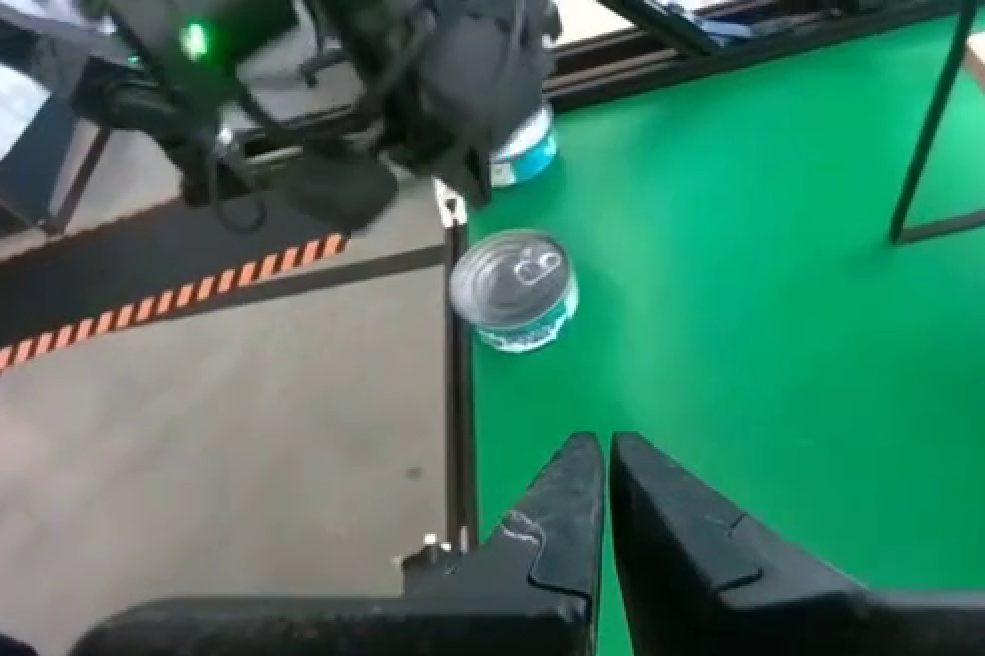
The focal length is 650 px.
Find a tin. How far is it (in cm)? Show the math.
Pixel: (511, 282)
Endpoints: (474, 246), (559, 330)
Apparent size = sqrt((559 - 474)^2 + (330 - 246)^2) = 120 px
Actual size: about 8.5 cm
Depth = focal length * actual size / apparent size = 650 * 8.5 / 120 = 46.0 cm
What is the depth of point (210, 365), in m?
1.66
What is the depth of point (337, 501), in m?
1.37
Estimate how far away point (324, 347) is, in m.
1.60
